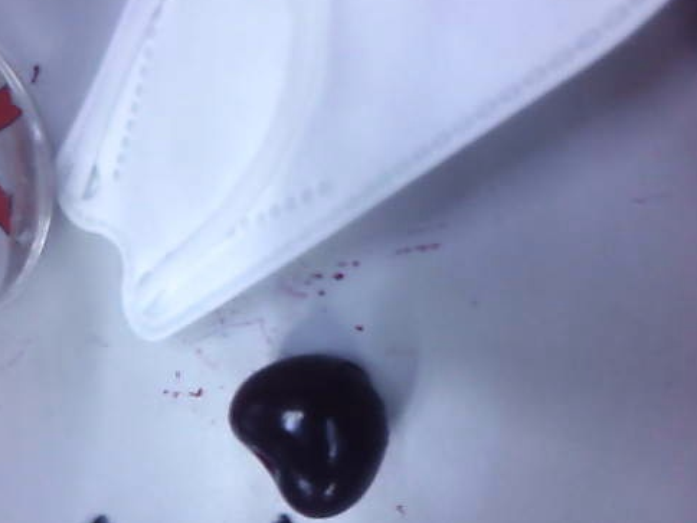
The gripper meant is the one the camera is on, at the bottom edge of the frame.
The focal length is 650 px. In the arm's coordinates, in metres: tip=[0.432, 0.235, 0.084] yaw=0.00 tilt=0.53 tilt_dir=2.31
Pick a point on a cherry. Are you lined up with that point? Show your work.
Cherry: pixel (311, 431)
Spot straight below the gripper: (264, 442)
Offset right in the picture: about 0.008 m
Offset up in the picture: about 0.004 m
Picture right, in the arm's axes = (cos(yaw), sin(yaw)) = (cos(0.00), sin(0.00)) = (1.000, 0.000)
Picture up, in the arm's axes = (-sin(yaw), cos(yaw)) = (0.000, 1.000)
Move = offset right * picture right + offset up * picture up = 0.008 * (1.000, 0.000) + 0.004 * (0.000, 1.000) = (0.008, 0.004) m
New position = tip + move = (0.432, 0.235) + (0.008, 0.004) = (0.440, 0.239) m
Distance to move = sqrt(0.008^2 + 0.004^2) = 0.009 m
Lined up (within 0.02 m)? 0.009 < 0.02, so yes
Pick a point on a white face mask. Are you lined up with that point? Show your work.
White face mask: pixel (362, 81)
Spot straight below the gripper: (264, 442)
Offset right in the picture: about 0.016 m
Offset up in the picture: about 0.064 m
Picture right, in the arm's axes = (cos(yaw), sin(yaw)) = (cos(0.00), sin(0.00)) = (1.000, 0.000)
Picture up, in the arm's axes = (-sin(yaw), cos(yaw)) = (0.000, 1.000)
Move = offset right * picture right + offset up * picture up = 0.016 * (1.000, 0.000) + 0.064 * (0.000, 1.000) = (0.016, 0.064) m
New position = tip + move = (0.432, 0.235) + (0.016, 0.064) = (0.448, 0.299) m
Distance to move = sqrt(0.016^2 + 0.064^2) = 0.066 m
Lined up (within 0.02 m)? 0.066 >= 0.02, so no
